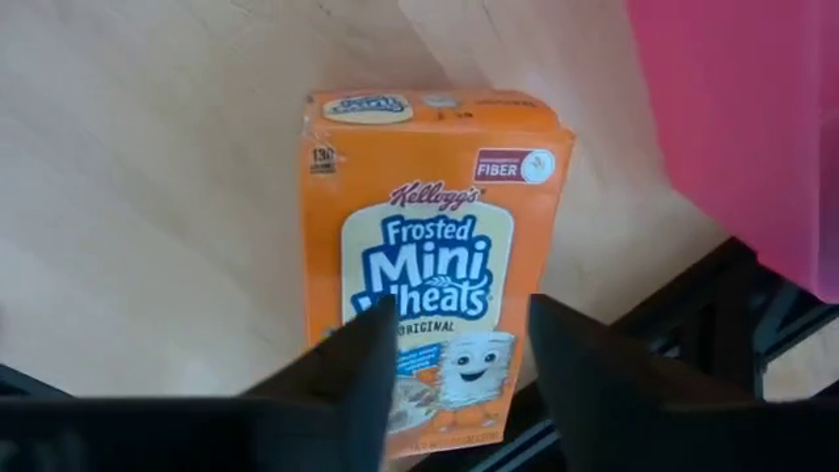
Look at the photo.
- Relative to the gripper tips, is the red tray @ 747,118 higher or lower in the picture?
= Higher
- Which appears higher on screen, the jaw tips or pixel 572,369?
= The jaw tips
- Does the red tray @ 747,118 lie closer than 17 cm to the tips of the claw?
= Yes
